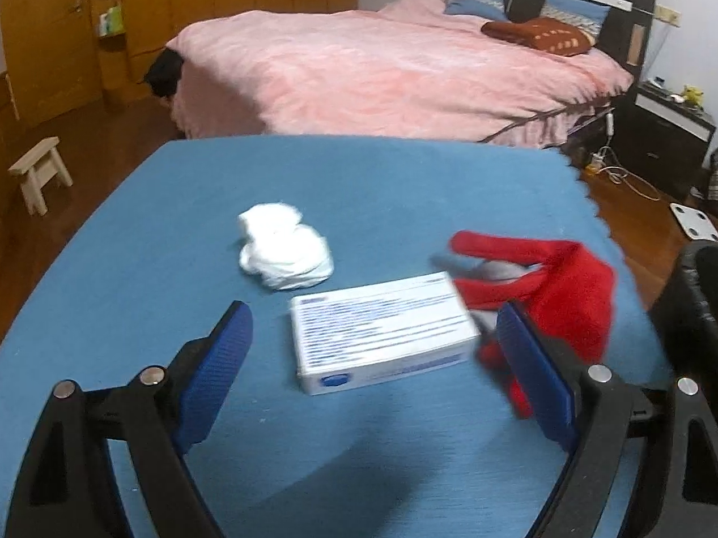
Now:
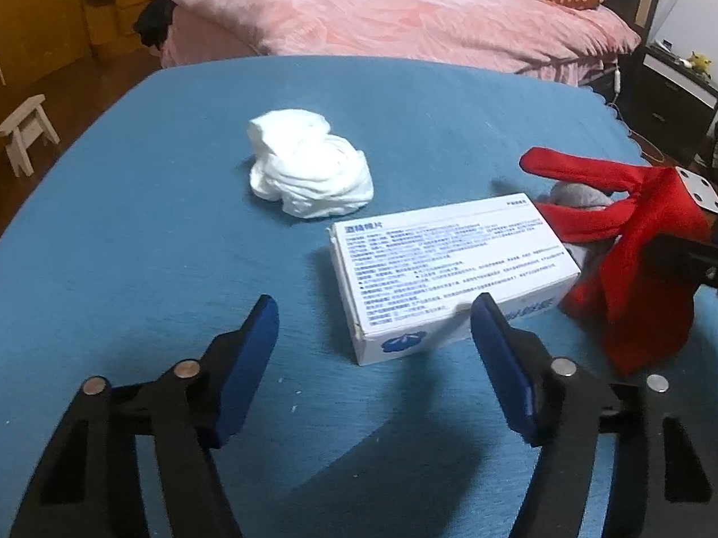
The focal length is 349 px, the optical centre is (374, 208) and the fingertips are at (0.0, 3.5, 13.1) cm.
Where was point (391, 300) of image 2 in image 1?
[324, 352]
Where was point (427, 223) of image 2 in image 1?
[360, 297]
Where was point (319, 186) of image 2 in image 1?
[287, 268]
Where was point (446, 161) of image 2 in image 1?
[397, 238]
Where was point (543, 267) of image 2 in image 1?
[444, 332]
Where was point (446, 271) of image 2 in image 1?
[367, 333]
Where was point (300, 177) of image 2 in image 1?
[273, 262]
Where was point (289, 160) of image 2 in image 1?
[265, 249]
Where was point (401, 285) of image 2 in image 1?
[333, 341]
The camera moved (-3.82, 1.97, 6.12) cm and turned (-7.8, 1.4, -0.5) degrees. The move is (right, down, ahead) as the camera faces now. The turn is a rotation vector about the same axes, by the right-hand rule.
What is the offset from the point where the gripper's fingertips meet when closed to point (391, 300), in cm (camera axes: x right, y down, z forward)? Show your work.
Match in image 1: (324, 352)
Lens distortion: small
With the camera's turn undone = (324, 352) rotated by (7.8, -1.4, 0.5) degrees = (317, 299)
Disparity in x = 317 - 391 = -74 px
Pixels from centre = 317 - 374 = -57 px
Depth = (focal length * move right - pixels from centre * move ahead) / disparity = (349 * (-3.82) - (-57) * 6.12) / (-74) = (-1333.18 - (-348.84)) / (-74) = -984.34 / (-74) = 13.3 cm
Right of the camera = (x - centre x) * depth / focal length = (391 - 374) * 13.3 / 349 = 0.6 cm
Down from the camera = (y - centre y) * depth / focal length = (300 - 208) * 13.3 / 349 = 3.5 cm
Offset = (right, down, depth) - fingertips = (0.6, 3.5, 13.3) - (0.0, 3.5, 13.1) = (0.6, 0.0, 0.2) cm
Would closing now pinch that exact spot? yes
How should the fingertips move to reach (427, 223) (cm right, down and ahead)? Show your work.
Match in image 1: (360, 297)
Lens distortion: small
With the camera's turn undone = (360, 297) rotated by (7.8, -1.4, 0.5) degrees = (351, 248)
Disparity in x = 351 - 427 = -76 px
Pixels from centre = 351 - 374 = -23 px
Depth = (focal length * move right - pixels from centre * move ahead) / disparity = (349 * (-3.82) - (-23) * 6.12) / (-76) = (-1333.18 - (-140.76)) / (-76) = -1192.42 / (-76) = 15.7 cm
Right of the camera = (x - centre x) * depth / focal length = (427 - 374) * 15.7 / 349 = 2.4 cm
Down from the camera = (y - centre y) * depth / focal length = (223 - 208) * 15.7 / 349 = 0.7 cm
Offset = (right, down, depth) - fingertips = (2.4, 0.7, 15.7) - (0.0, 3.5, 13.1) = (2.4, -2.8, 2.6) cm
Would closing now pinch that exact spot? no
